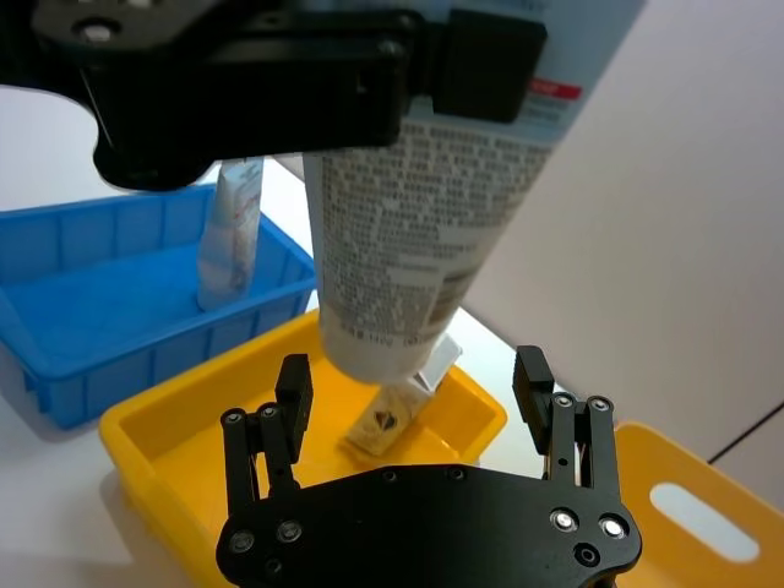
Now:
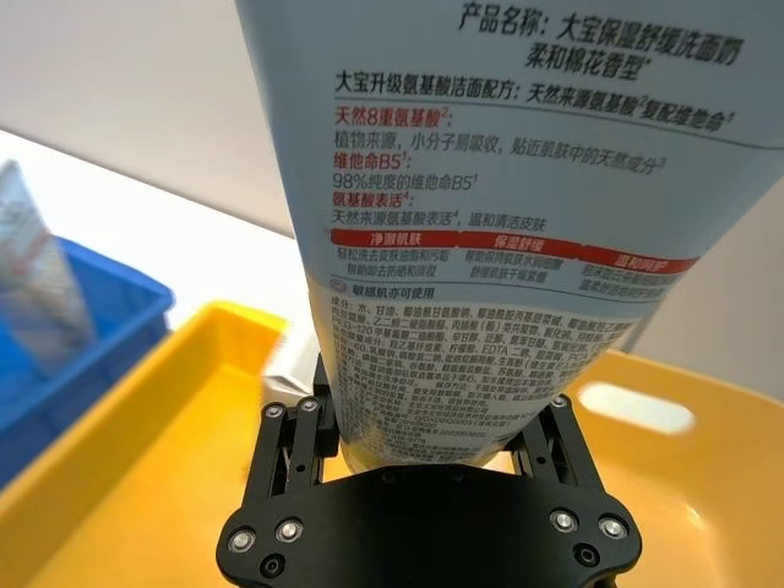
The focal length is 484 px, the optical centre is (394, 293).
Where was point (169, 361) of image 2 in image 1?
[308, 329]
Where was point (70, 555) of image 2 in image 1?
[185, 454]
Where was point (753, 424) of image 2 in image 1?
out of view
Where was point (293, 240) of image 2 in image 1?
hidden
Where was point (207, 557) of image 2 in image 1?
hidden
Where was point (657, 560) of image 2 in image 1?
out of view
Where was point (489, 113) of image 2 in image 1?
out of view
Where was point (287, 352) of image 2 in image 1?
hidden
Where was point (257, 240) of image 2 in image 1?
hidden
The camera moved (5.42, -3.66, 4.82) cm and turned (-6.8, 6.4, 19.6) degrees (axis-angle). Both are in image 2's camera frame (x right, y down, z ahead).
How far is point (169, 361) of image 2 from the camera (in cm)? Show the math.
Same point in image 1: (308, 329)
Lens distortion: small
With the camera's turn undone = (308, 329) rotated by (6.8, -6.4, -19.6) degrees = (260, 309)
Shift in x = 260 - 169 = 91 px
Pixels from centre = 260 - 394 = -134 px
Depth = (focal length * move right - pixels from centre * move ahead) / shift = (484 * 5.42 - (-134) * 4.82) / 91 = (2623.28 - (-645.88)) / 91 = 3269.16 / 91 = 35.9 cm
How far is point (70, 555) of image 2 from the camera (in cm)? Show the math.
Same point in image 1: (185, 454)
Lens distortion: small
With the camera's turn undone = (185, 454) rotated by (6.8, -6.4, -19.6) degrees = (187, 469)
Shift in x = 187 - 70 = 117 px
Pixels from centre = 187 - 394 = -207 px
Depth = (focal length * move right - pixels from centre * move ahead) / shift = (484 * 5.42 - (-207) * 4.82) / 117 = (2623.28 - (-997.74)) / 117 = 3621.02 / 117 = 30.9 cm
